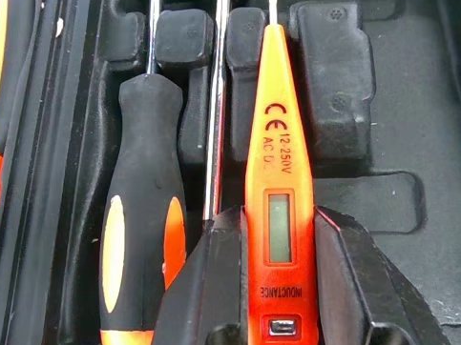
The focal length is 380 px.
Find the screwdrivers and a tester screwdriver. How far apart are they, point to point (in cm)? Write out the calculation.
Screwdrivers: at (140, 227), depth: about 10.1 cm
Tester screwdriver: at (277, 217), depth: about 9.2 cm
Offset in the image plane: about 3.6 cm
Depth offset = 10.1 - 9.2 = 0.9 cm
Total distance = sqrt(offset in the image plane^2 + depth offset^2) = sqrt(3.6^2 + 0.9^2) = 3.7 cm
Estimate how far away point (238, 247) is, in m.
0.078
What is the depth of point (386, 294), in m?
0.065
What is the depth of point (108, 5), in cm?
12.5
